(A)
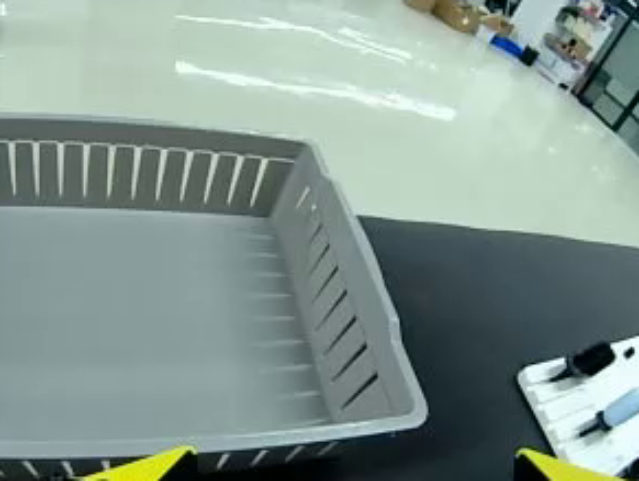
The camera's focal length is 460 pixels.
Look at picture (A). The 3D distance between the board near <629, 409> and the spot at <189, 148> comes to 44.0 cm.
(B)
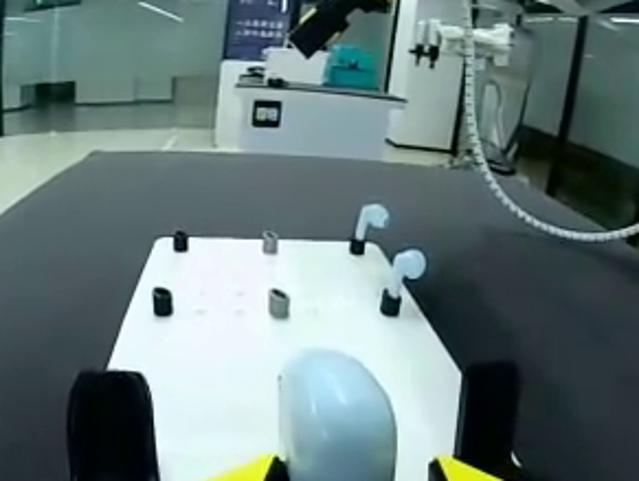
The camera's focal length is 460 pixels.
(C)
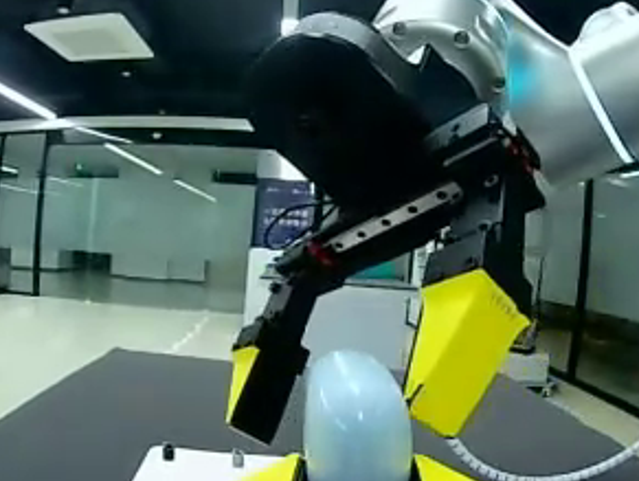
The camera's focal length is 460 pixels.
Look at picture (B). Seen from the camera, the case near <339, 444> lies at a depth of 8.7 cm.
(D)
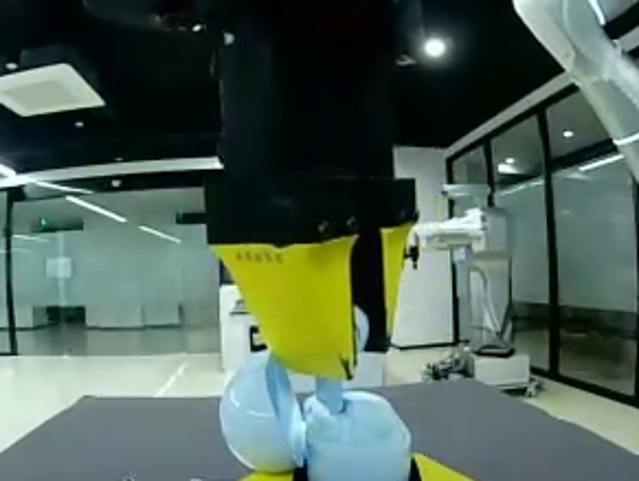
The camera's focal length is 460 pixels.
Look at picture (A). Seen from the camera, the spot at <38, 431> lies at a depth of 20.9 cm.
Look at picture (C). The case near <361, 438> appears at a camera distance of 9.4 cm.
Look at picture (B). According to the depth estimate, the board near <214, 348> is 21.9 cm from the camera.
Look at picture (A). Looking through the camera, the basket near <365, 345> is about 27.4 cm away.
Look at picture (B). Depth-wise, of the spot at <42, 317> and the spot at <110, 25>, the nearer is the spot at <42, 317>.
